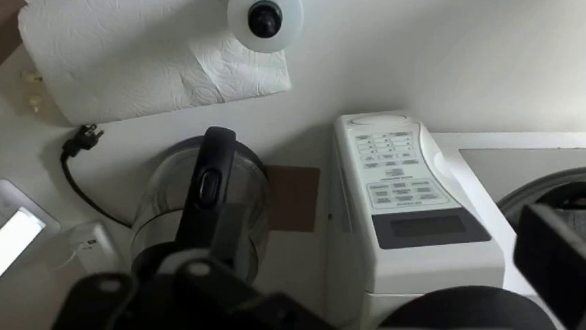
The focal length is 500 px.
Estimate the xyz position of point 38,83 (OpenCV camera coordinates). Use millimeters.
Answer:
(-310, -99, 605)

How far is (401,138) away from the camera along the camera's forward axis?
1.785ft

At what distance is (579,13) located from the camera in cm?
57.5

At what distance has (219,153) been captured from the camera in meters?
0.48

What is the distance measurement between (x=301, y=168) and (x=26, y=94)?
14.08 inches

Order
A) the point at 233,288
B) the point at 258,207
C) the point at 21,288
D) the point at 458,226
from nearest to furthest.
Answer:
the point at 233,288 < the point at 458,226 < the point at 258,207 < the point at 21,288

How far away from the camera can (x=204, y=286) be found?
108mm

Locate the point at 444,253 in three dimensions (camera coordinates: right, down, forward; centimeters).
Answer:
(11.1, 6.5, 36.7)

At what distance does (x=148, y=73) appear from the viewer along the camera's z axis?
0.59m

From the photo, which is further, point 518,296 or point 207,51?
point 207,51

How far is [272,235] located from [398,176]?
11.80 inches

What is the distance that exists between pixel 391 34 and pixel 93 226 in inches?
18.77

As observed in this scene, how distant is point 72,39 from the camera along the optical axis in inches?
22.09

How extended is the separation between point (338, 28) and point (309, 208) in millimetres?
251

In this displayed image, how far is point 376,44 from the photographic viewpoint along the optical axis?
59.2cm

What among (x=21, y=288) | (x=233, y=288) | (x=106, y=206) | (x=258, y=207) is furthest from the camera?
(x=21, y=288)

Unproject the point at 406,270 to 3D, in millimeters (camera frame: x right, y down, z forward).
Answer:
(82, 76, 363)

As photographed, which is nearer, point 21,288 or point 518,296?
point 518,296

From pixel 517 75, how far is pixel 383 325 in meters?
0.39

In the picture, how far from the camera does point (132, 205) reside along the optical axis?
0.70 metres

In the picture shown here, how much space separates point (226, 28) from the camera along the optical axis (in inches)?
22.71

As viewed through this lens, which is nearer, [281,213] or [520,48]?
[520,48]

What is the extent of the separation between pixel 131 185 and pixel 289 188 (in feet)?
0.71
